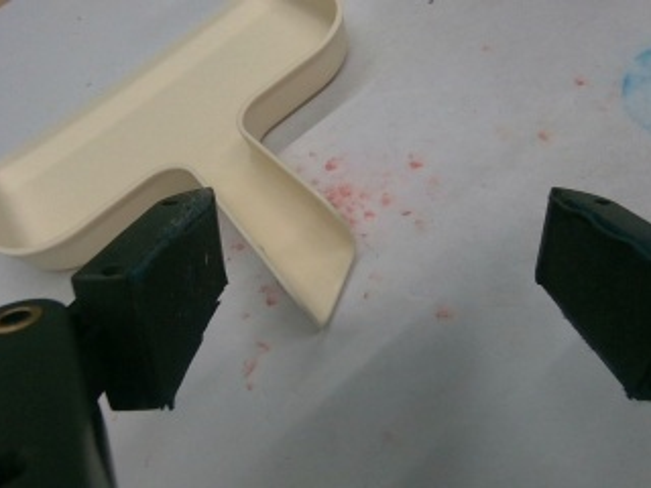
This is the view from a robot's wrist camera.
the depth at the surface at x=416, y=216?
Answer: 150 millimetres.
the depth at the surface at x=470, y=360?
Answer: 122 millimetres.
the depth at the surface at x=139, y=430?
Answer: 141 millimetres.
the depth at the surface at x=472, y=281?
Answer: 133 millimetres.
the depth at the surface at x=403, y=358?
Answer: 128 millimetres.
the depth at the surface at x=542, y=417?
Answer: 110 millimetres.
